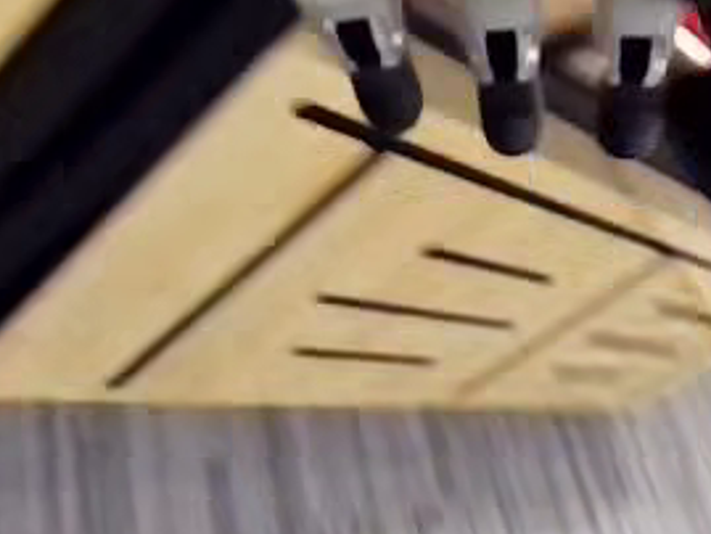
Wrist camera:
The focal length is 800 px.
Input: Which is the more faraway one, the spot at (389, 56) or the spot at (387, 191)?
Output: The spot at (387, 191), I'd say.
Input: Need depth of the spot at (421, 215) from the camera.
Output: 0.787 m or so.
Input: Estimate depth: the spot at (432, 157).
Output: It's 0.722 m away.
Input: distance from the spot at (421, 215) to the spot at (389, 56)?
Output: That's roughly 0.634 m.
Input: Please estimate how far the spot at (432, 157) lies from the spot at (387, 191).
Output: It comes to 0.054 m.
